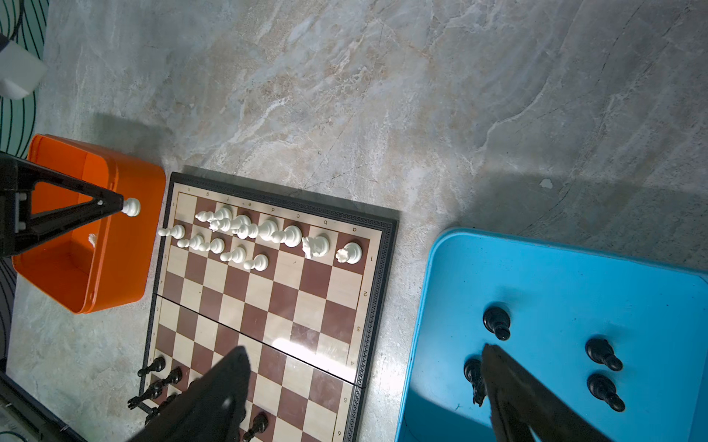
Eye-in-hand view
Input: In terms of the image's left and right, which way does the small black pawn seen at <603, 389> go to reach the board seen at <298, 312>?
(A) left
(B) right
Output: (A) left
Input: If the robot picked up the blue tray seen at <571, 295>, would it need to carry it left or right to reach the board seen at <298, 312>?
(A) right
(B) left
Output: (B) left
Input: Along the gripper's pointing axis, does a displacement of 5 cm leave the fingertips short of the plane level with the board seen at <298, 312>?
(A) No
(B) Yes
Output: (B) Yes
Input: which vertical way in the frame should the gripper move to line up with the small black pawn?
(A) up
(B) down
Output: (B) down
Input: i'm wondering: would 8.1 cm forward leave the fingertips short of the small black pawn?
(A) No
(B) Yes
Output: (A) No
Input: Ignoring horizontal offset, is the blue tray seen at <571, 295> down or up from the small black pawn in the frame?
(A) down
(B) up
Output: (B) up
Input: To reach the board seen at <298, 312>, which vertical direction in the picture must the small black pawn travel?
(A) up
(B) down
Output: (A) up
